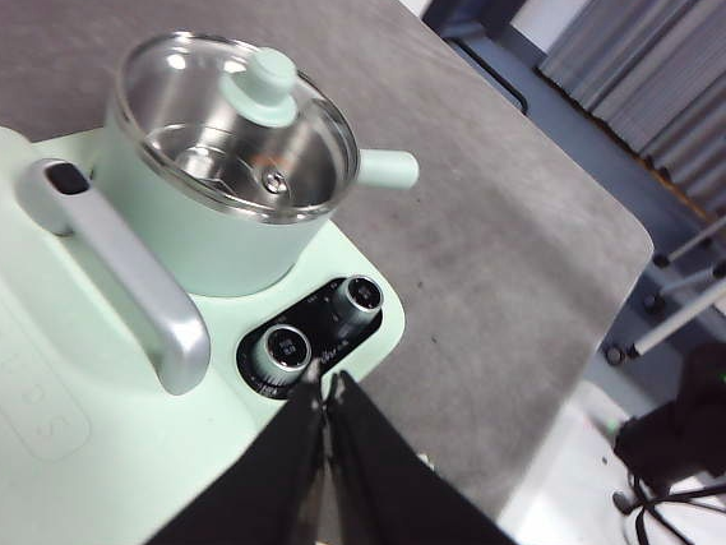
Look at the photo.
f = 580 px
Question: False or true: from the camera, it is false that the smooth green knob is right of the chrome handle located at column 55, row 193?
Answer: False

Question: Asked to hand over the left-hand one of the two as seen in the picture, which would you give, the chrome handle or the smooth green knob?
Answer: The chrome handle

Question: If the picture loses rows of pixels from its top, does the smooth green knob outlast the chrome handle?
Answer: No

